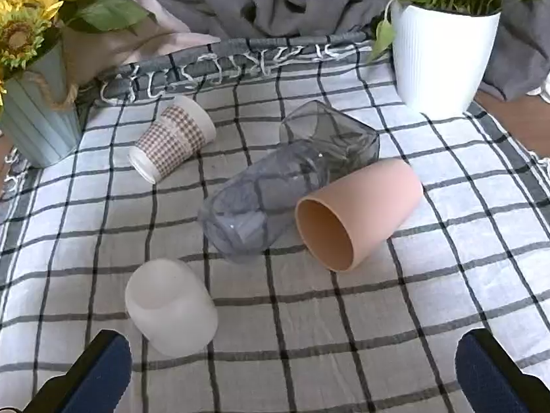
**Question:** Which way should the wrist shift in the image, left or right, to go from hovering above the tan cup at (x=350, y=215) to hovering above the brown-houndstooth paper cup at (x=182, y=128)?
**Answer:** Left.

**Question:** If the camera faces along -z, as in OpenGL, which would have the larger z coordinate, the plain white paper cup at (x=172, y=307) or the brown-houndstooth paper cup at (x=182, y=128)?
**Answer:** The plain white paper cup.

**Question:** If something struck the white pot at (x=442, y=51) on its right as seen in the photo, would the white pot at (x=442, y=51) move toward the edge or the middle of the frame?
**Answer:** The middle.

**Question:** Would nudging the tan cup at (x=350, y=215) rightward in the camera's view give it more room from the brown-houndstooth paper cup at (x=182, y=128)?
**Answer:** Yes.

